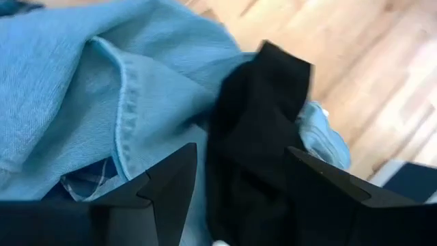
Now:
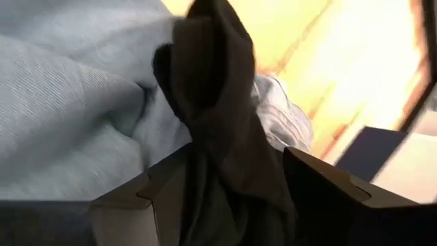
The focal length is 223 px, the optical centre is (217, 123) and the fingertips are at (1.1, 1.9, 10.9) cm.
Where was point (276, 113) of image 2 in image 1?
[318, 132]
